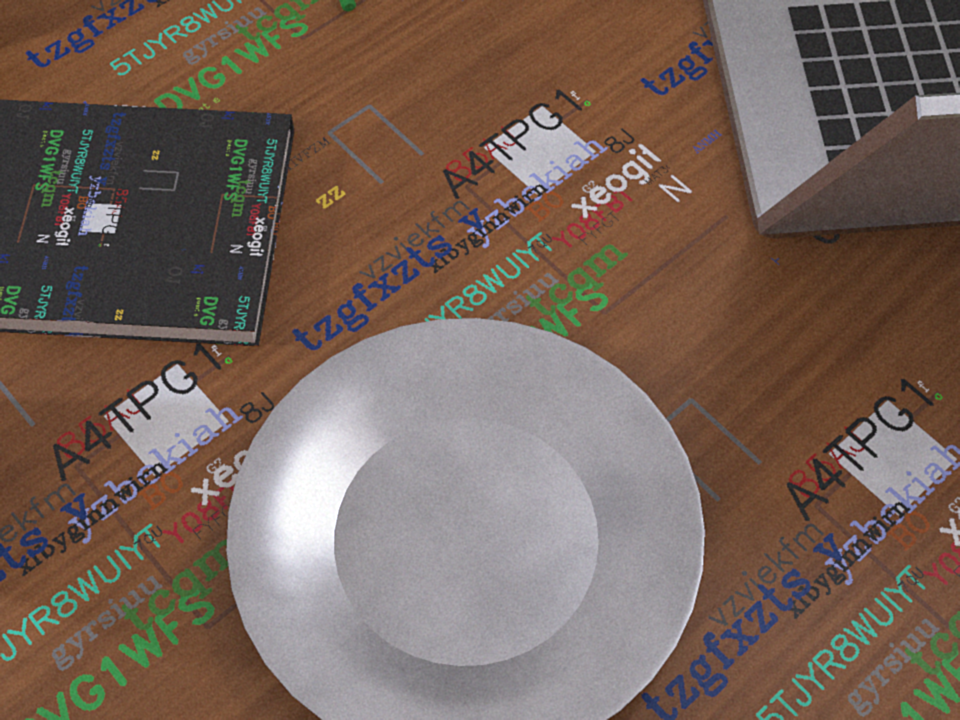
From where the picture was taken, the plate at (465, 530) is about 57.3 cm away.
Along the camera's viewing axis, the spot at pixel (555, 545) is 57.0 cm out.
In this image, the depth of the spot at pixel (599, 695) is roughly 52.5 cm.
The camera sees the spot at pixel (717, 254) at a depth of 64.7 cm.
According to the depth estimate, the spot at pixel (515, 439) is 59.4 cm from the camera.
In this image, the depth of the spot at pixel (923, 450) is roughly 59.6 cm.
